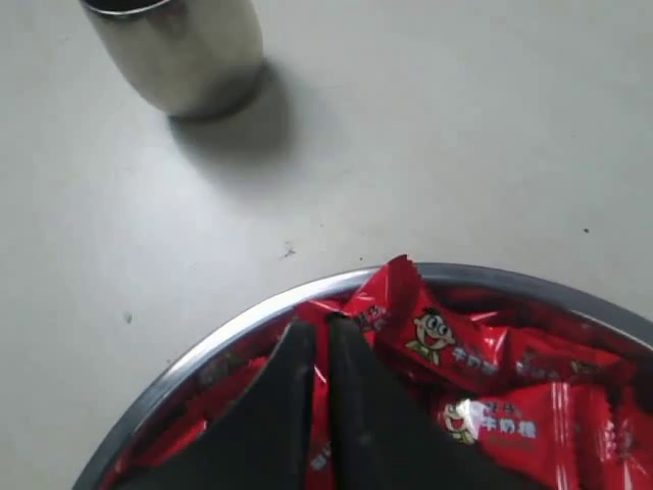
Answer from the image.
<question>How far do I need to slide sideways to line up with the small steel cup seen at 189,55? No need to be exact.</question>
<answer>left 59 mm</answer>
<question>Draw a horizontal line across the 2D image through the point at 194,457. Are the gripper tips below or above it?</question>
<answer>above</answer>
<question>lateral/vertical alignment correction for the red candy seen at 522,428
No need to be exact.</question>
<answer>right 55 mm / down 30 mm</answer>
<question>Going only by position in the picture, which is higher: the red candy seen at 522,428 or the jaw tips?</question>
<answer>the jaw tips</answer>
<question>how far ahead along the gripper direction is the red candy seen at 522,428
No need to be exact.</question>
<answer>approx. 9 mm</answer>
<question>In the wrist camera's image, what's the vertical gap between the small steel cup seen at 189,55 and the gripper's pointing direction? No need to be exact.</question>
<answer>up 63 mm</answer>
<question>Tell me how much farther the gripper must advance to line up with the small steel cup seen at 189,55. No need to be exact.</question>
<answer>approx. 140 mm</answer>
